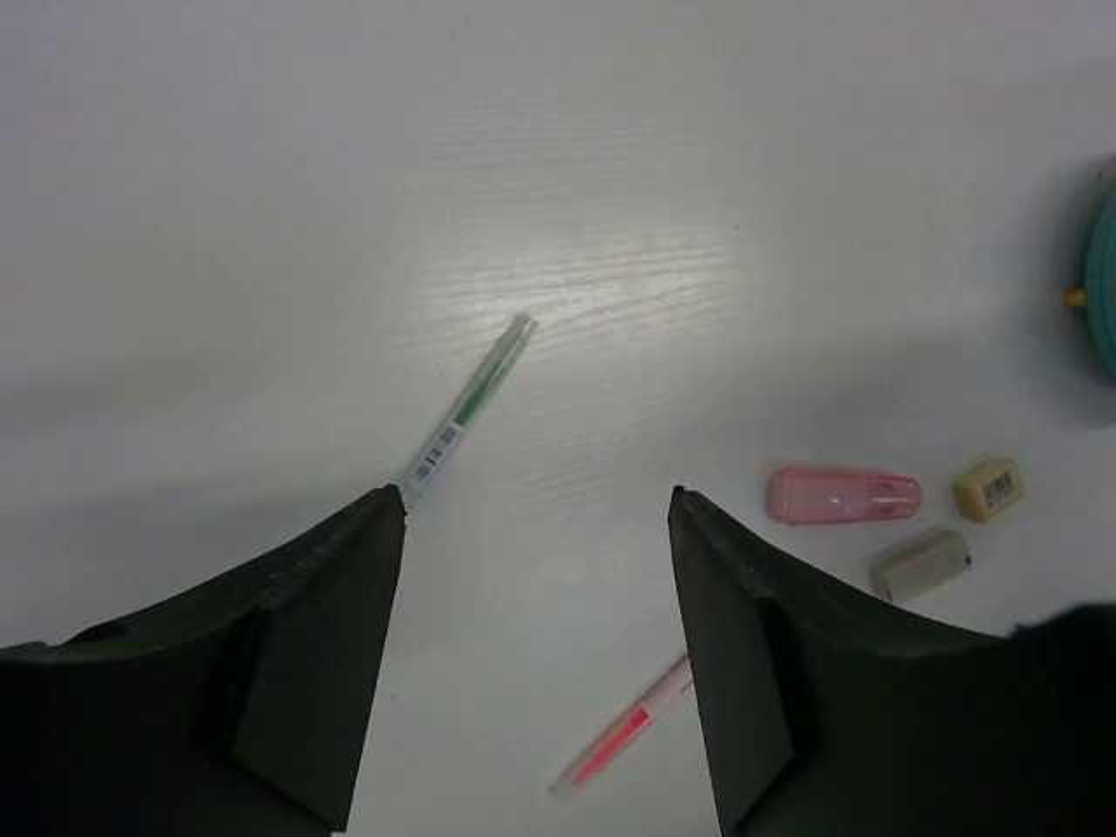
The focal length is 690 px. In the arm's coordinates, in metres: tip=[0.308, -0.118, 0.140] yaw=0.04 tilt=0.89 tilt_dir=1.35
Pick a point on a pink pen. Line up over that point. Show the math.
Pink pen: at (625, 726)
Spot straight below the gripper: (447, 458)
Offset right in the picture ≈ 0.079 m
Offset up in the picture ≈ -0.125 m
Picture right, in the arm's axes = (cos(yaw), sin(yaw)) = (cos(0.04), sin(0.04)) = (0.999, 0.040)
Picture up, in the arm's axes = (-sin(yaw), cos(yaw)) = (-0.040, 0.999)
Move = offset right * picture right + offset up * picture up = 0.079 * (0.999, 0.040) + (-0.125) * (-0.040, 0.999) = (0.084, -0.122) m
Target = tip + move = (0.308, -0.118) + (0.084, -0.122) = (0.392, -0.240) m
Length of the move = sqrt(0.084^2 + (-0.122)^2) = 0.148 m
Lined up to begin with (within 0.02 m)? 0.148 >= 0.02, so no
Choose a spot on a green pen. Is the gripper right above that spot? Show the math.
Green pen: at (468, 403)
Spot straight below the gripper: (447, 458)
Offset right in the picture ≈ 0.008 m
Offset up in the picture ≈ 0.023 m
Picture right, in the arm's axes = (cos(yaw), sin(yaw)) = (cos(0.04), sin(0.04)) = (0.999, 0.040)
Picture up, in the arm's axes = (-sin(yaw), cos(yaw)) = (-0.040, 0.999)
Move = offset right * picture right + offset up * picture up = 0.008 * (0.999, 0.040) + 0.023 * (-0.040, 0.999) = (0.007, 0.023) m
Target = tip + move = (0.308, -0.118) + (0.007, 0.023) = (0.315, -0.095) m
Length of the move = sqrt(0.007^2 + 0.023^2) = 0.024 m
Lined up (within 0.02 m)? 0.024 >= 0.02, so no
